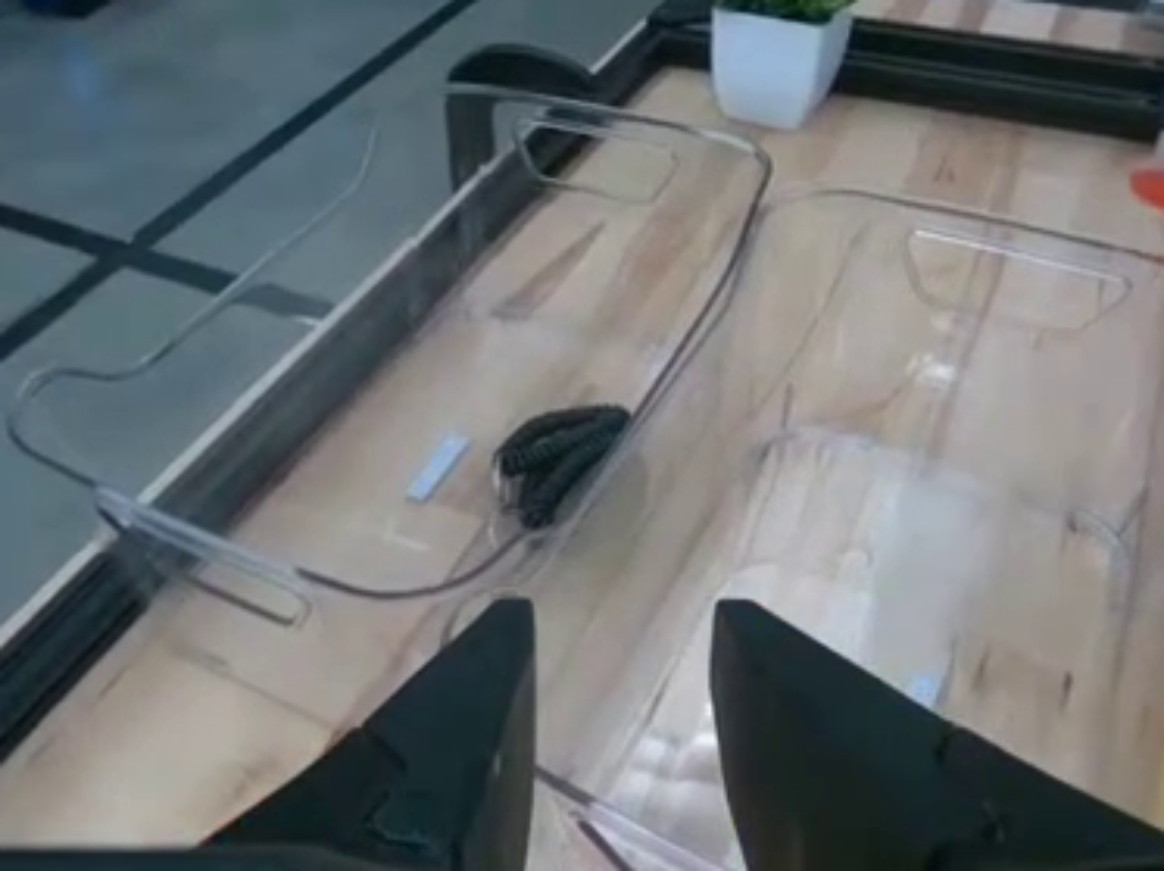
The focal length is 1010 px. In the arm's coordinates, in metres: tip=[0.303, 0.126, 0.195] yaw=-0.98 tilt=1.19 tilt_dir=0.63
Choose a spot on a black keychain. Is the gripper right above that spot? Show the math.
Black keychain: pixel (563, 451)
Where the gripper would land: below the picture
Gap right in the picture ~ -0.018 m
Gap up in the picture ~ 0.240 m
Picture right, in the arm's axes = (cos(yaw), sin(yaw)) = (cos(-0.98), sin(-0.98)) = (0.557, -0.830)
Picture up, in the arm's axes = (-sin(yaw), cos(yaw)) = (0.830, 0.557)
Move = gap right * picture right + gap up * picture up = -0.018 * (0.557, -0.830) + 0.240 * (0.830, 0.557) = (0.189, 0.149) m
New position = tip + move = (0.303, 0.126) + (0.189, 0.149) = (0.492, 0.275) m
Length of the move = sqrt(0.189**2 + 0.149**2) = 0.241 m
Lined up (within 0.02 m)? 0.241 >= 0.02, so no
